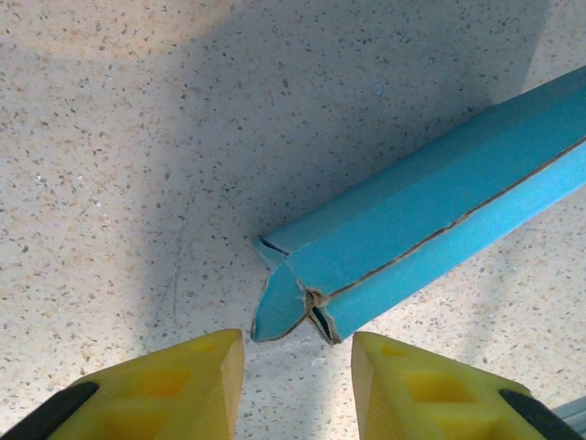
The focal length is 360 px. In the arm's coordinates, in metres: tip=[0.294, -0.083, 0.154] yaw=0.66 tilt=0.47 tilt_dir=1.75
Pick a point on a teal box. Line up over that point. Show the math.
Teal box: at (471, 164)
Where the gripper would land: (278, 314)
Gap right in the image ≈ 0.089 m
Gap up in the image ≈ 0.055 m
Image right, in the arm's axes = (cos(yaw), sin(yaw)) = (cos(0.66), sin(0.66)) = (0.790, 0.613)
Image up, in the arm's axes = (-sin(yaw), cos(yaw)) = (-0.613, 0.790)
Move = gap right × image right + gap up × image up = 0.089 × (0.790, 0.613) + 0.055 × (-0.613, 0.790) = (0.037, 0.098) m
New position = tip + move = (0.294, -0.083) + (0.037, 0.098) = (0.331, 0.015) m
Length of the move = √(0.037² + 0.098²) = 0.105 m
Lined up before moving (within 0.02 m)? 0.105 ≥ 0.02, so no
